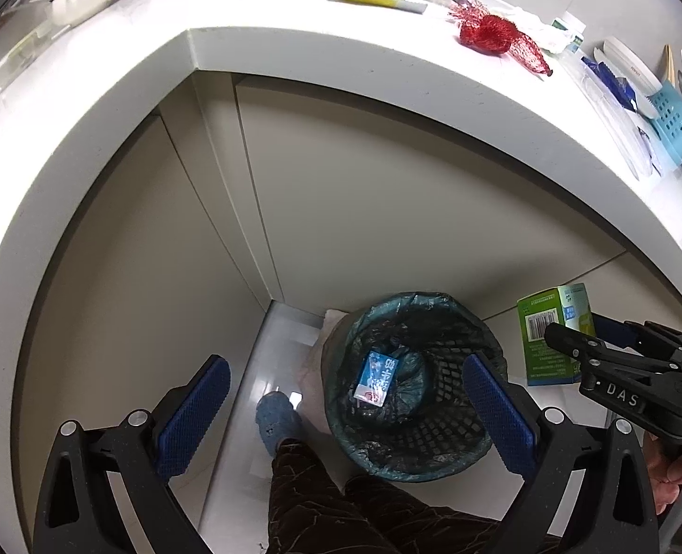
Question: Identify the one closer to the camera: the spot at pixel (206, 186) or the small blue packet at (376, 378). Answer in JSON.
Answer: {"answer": "spot at pixel (206, 186)"}

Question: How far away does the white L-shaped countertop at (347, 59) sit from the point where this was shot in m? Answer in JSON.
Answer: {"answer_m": 0.13}

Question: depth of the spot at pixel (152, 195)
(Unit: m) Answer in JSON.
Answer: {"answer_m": 0.19}

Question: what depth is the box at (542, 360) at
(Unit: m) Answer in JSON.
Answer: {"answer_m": 0.18}

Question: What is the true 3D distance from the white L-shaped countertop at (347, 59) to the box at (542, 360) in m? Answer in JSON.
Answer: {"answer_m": 0.24}

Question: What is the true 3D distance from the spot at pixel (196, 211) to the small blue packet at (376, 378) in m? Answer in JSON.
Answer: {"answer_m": 0.46}

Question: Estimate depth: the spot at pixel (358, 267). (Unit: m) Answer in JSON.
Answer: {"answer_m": 0.42}

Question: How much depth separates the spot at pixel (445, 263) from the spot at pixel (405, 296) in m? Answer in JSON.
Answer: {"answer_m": 0.07}

